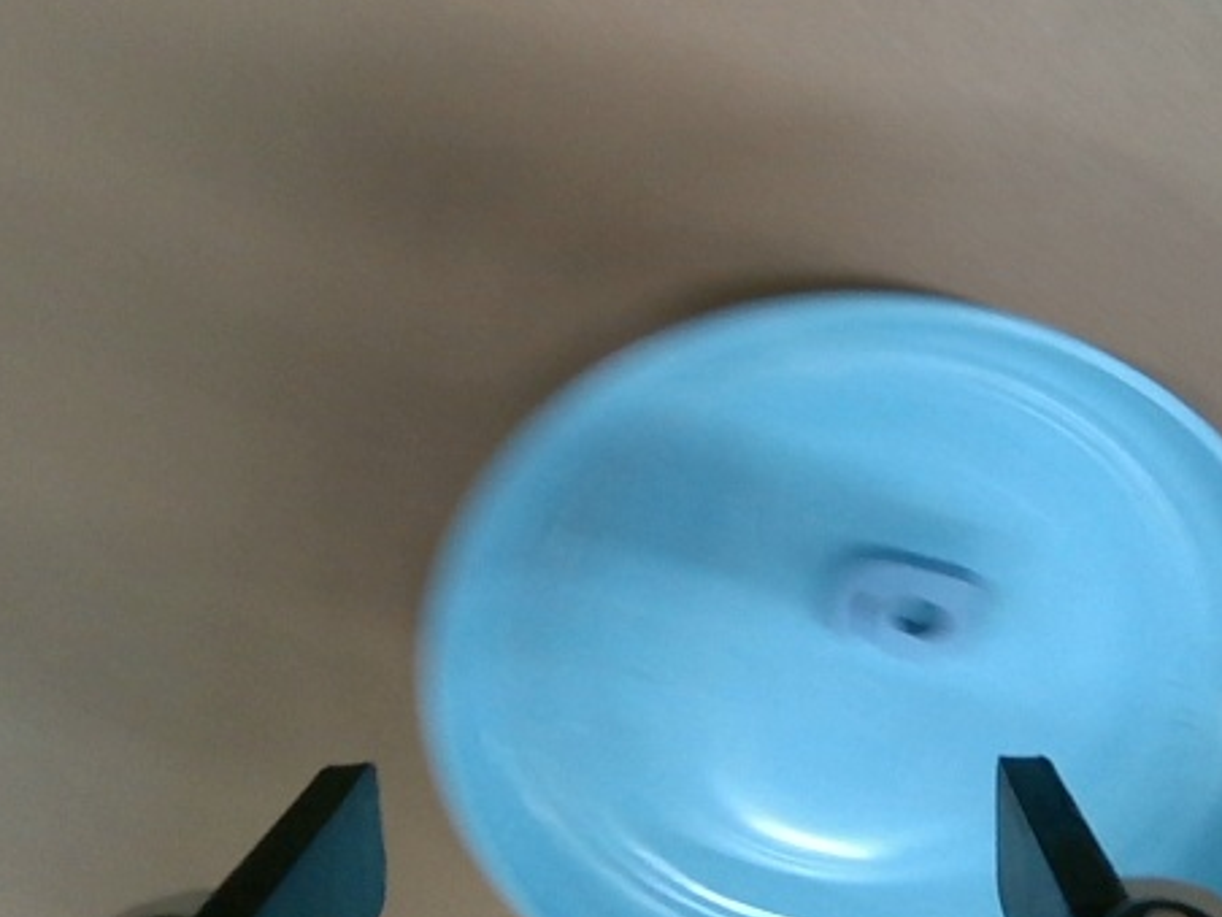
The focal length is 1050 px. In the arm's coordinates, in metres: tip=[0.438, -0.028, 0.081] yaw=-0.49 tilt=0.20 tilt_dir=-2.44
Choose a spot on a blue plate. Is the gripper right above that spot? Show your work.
Blue plate: pixel (825, 555)
Going straight down, the gripper lands at: (734, 548)
Offset right in the picture ≈ 0.022 m
Offset up in the picture ≈ -0.002 m
Picture right, in the arm's axes = (cos(yaw), sin(yaw)) = (cos(-0.49), sin(-0.49)) = (0.882, -0.471)
Picture up, in the arm's axes = (-sin(yaw), cos(yaw)) = (0.471, 0.882)
Move = offset right × picture right + offset up × picture up = 0.022 × (0.882, -0.471) + (-0.002) × (0.471, 0.882) = (0.018, -0.012) m
New position = tip + move = (0.438, -0.028) + (0.018, -0.012) = (0.456, -0.040) m
Length of the move = √(0.018² + (-0.012)²) = 0.022 m
Lined up (within 0.02 m)? 0.022 ≥ 0.02, so no
